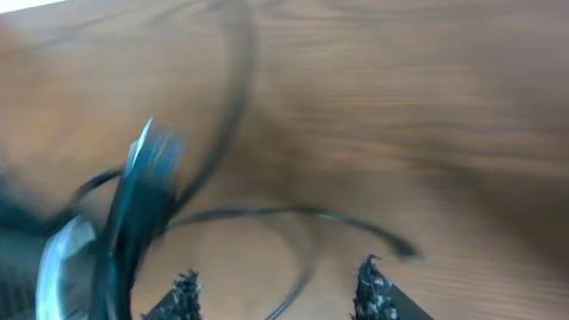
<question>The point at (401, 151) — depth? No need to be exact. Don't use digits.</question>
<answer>three hundred ninety-two millimetres</answer>
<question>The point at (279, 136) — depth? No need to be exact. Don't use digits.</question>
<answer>four hundred forty-seven millimetres</answer>
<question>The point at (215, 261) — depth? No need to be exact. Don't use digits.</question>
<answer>four hundred millimetres</answer>
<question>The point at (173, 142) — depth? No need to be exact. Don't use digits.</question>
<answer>four hundred ninety-five millimetres</answer>
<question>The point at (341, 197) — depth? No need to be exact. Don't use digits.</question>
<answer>three hundred eighty-nine millimetres</answer>
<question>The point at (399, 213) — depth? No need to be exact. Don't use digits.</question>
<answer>three hundred sixty-five millimetres</answer>
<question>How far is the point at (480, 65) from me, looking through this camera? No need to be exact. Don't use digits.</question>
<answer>four hundred eight millimetres</answer>
